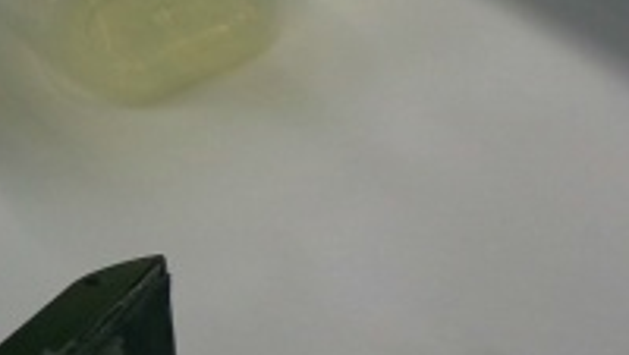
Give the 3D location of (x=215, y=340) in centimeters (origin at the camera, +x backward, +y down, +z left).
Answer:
(-15.5, 3.7, 2.2)

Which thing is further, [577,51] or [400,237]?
[577,51]

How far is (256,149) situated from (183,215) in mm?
27

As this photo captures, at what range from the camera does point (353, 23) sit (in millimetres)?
216

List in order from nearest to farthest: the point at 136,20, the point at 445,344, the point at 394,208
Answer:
1. the point at 445,344
2. the point at 394,208
3. the point at 136,20

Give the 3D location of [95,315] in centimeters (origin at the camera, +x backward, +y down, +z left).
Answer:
(-7.9, 1.6, 2.4)

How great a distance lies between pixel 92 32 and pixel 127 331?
6.65 inches

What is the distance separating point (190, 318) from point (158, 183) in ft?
0.14

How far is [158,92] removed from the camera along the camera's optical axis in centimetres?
20.9

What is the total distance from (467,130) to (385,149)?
0.074ft

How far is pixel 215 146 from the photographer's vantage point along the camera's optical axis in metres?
0.19

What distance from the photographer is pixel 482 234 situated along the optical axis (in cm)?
16.1

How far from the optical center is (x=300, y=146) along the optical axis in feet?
0.62

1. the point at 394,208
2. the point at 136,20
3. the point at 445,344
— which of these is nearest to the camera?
the point at 445,344

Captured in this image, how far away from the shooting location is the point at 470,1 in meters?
0.21

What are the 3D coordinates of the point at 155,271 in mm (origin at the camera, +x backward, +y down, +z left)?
(-91, 12, 20)

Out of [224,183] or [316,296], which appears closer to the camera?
[316,296]

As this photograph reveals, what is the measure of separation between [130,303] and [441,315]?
84mm

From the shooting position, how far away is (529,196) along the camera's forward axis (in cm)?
16.5

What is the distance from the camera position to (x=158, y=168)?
0.19 metres

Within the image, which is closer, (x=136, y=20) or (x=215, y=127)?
(x=215, y=127)

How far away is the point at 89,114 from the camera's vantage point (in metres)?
0.21

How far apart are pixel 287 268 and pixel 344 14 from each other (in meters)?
0.09
